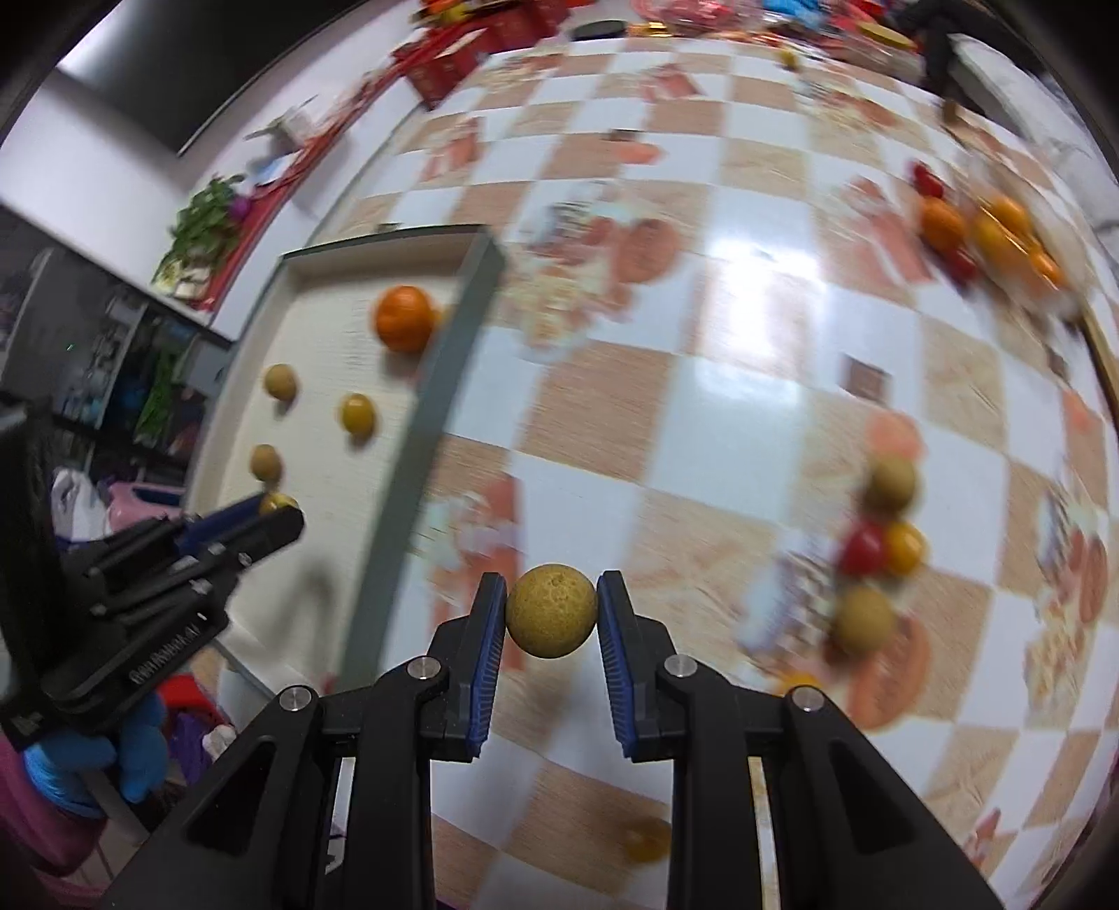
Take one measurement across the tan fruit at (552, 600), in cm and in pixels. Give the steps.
Real size ≈ 2.7 cm
Edges: (552, 563), (552, 659)
Size in pixels = 659 - 563 = 96 px
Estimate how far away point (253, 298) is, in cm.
115.4
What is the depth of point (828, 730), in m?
0.05
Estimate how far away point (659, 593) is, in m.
0.17
